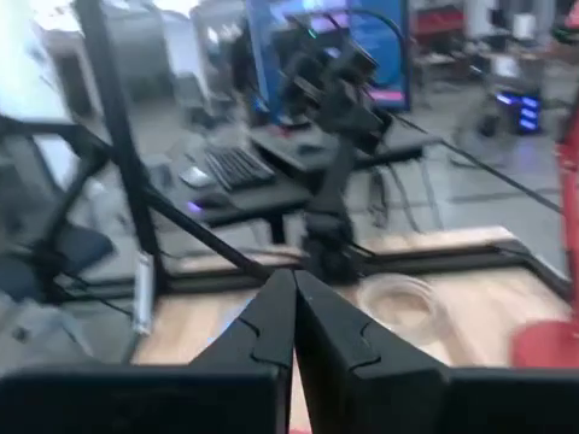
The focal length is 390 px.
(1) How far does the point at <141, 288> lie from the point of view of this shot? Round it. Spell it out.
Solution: Seventy-two centimetres.
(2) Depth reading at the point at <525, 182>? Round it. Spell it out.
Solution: Three hundred forty centimetres.
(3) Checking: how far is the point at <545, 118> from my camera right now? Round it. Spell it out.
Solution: Four hundred eighty-five centimetres.
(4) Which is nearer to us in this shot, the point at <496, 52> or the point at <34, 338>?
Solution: The point at <34, 338>.
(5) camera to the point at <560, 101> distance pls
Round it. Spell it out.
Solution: Four hundred eighty-seven centimetres.
